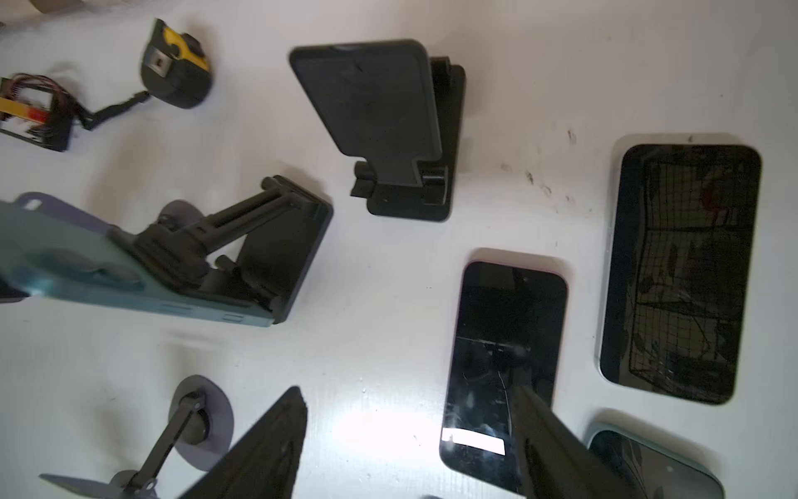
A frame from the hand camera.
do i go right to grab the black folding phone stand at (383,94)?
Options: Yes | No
No

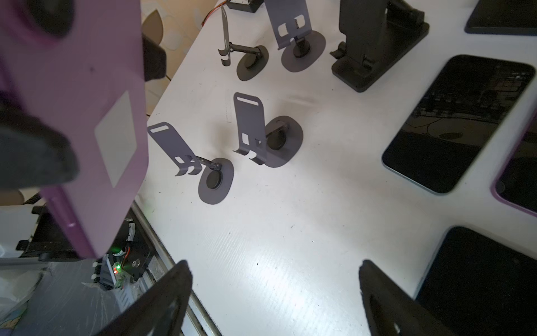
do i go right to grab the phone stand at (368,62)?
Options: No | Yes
Yes

